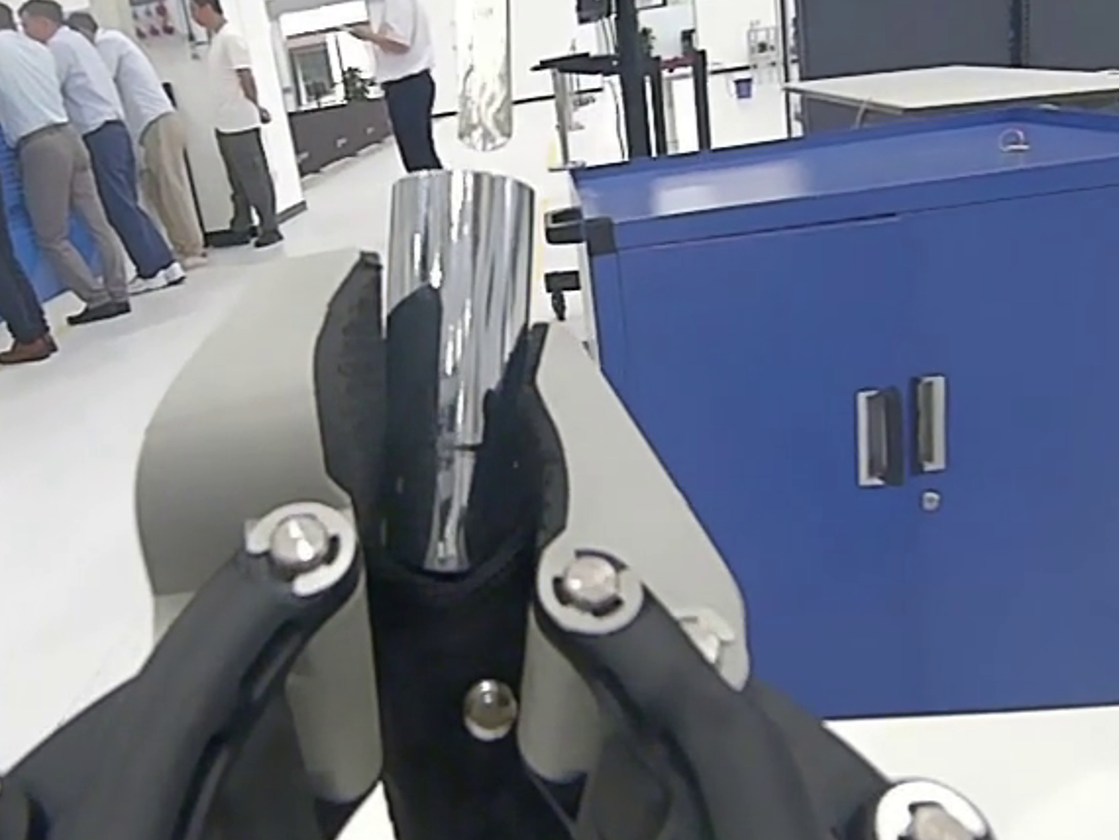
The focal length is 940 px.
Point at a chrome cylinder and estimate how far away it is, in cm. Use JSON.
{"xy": [460, 236], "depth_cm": 11.5}
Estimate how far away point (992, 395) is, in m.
0.998
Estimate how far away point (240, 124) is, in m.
5.562
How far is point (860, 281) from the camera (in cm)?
96.8
